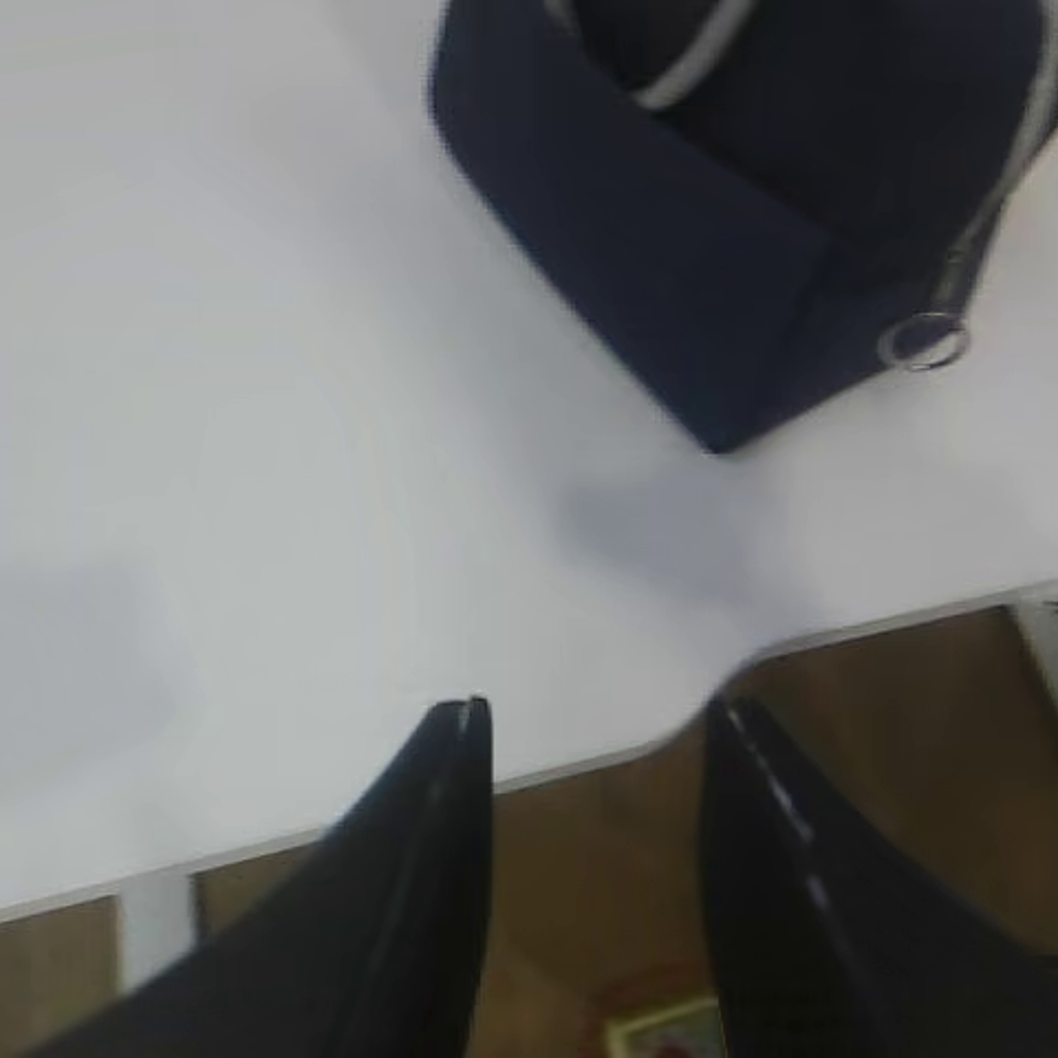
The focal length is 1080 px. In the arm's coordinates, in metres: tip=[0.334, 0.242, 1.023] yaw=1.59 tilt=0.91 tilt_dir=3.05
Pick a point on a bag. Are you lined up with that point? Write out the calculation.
Bag: at (754, 221)
Going straight down, the gripper lands at: (464, 1010)
Error right in the picture: about 0.070 m
Error up in the picture: about 0.216 m
Picture right, in the arm's axes = (cos(yaw), sin(yaw)) = (cos(1.59), sin(1.59)) = (-0.019, 1.000)
Picture up, in the arm's axes = (-sin(yaw), cos(yaw)) = (-1.000, -0.019)
Move = error right * picture right + error up * picture up = 0.070 * (-0.019, 1.000) + 0.216 * (-1.000, -0.019) = (-0.217, 0.066) m
Goal = tip + move = (0.334, 0.242) + (-0.217, 0.066) = (0.117, 0.308) m
Length of the move = sqrt((-0.217)^2 + 0.066^2) = 0.227 m
Lined up (within 0.02 m)? 0.227 >= 0.02, so no
